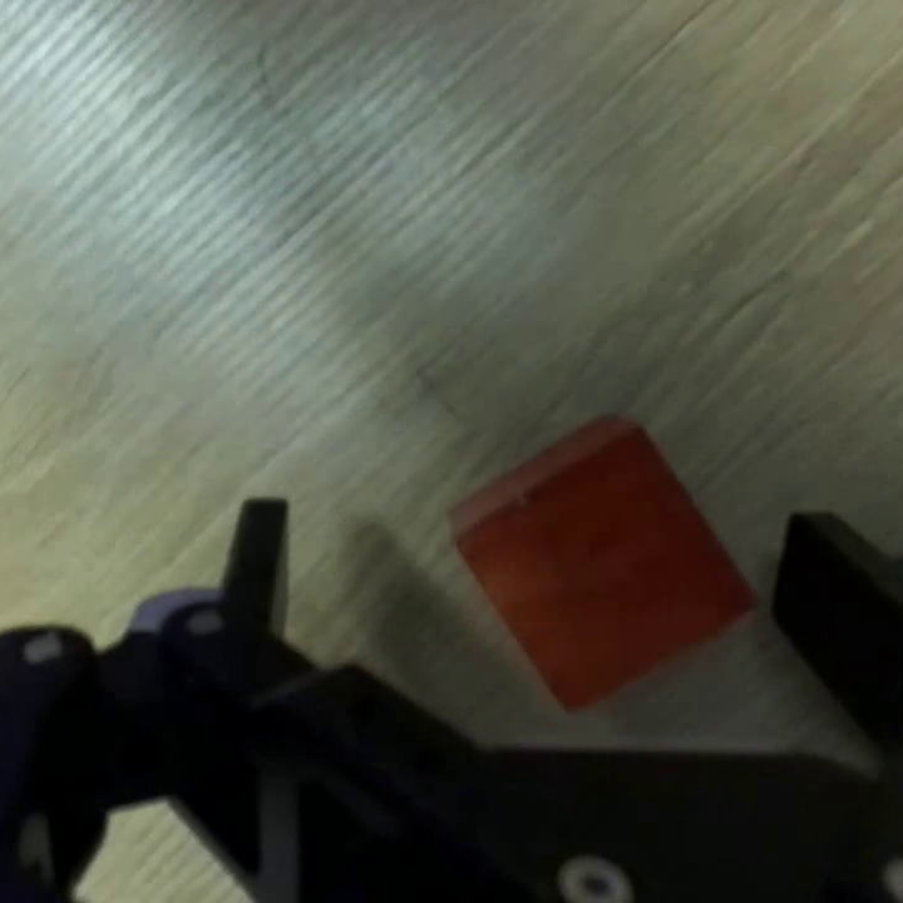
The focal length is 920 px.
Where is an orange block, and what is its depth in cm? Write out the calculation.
Location: (606, 570)
Edges: (504, 624), (694, 501)
Size in pixels = √((694 − 504)² + (624 − 501)²) = 226 px
Real size ≈ 3.9 cm
Distance = focal length × real size / size in pixels = 920 × 3.9 / 226 = 15.9 cm
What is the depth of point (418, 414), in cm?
20.0
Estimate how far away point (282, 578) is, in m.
0.156
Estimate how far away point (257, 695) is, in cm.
10.0
